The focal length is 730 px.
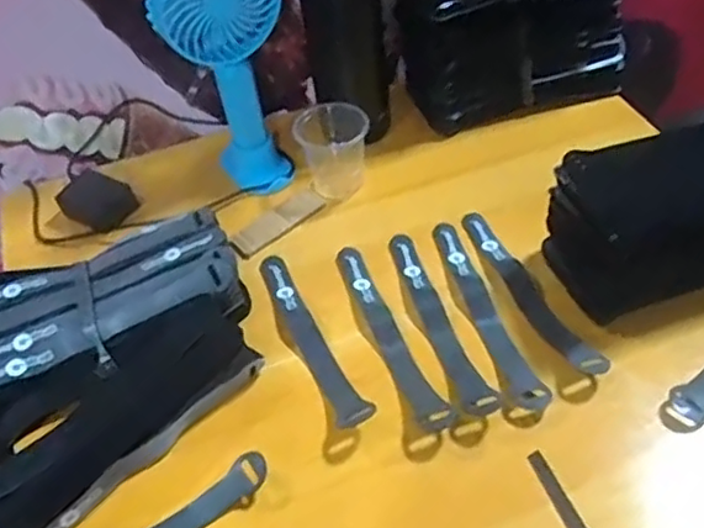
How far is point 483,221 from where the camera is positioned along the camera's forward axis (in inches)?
24.58

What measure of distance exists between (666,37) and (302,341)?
0.659 m

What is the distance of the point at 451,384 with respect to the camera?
51.0cm

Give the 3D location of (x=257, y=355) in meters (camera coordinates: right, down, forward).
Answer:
(-0.069, 0.067, 0.537)

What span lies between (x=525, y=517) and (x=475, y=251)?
0.747ft

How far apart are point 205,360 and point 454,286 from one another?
7.75 inches

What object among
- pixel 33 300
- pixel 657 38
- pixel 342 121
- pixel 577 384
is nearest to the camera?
pixel 577 384

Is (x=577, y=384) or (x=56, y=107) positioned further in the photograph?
(x=56, y=107)

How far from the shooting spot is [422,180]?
0.700 metres

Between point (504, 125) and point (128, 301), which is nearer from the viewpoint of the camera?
point (128, 301)

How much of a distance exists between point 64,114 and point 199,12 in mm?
231

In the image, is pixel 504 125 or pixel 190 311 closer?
pixel 190 311

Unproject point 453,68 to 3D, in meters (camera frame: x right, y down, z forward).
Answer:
(0.096, -0.185, 0.689)

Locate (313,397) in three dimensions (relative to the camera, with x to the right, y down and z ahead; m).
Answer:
(-0.027, 0.095, 0.520)

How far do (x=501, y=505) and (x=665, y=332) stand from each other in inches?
7.62

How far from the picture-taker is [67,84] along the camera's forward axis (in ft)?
2.408

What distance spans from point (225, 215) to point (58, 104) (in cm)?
21.2

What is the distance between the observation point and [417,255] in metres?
0.604

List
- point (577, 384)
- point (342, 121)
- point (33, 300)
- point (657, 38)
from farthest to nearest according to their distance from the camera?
point (657, 38) → point (342, 121) → point (33, 300) → point (577, 384)

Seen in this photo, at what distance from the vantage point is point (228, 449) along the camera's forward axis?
0.498 meters

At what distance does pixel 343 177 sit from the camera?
0.675 meters

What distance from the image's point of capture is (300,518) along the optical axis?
1.514 ft

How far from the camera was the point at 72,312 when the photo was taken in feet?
1.814
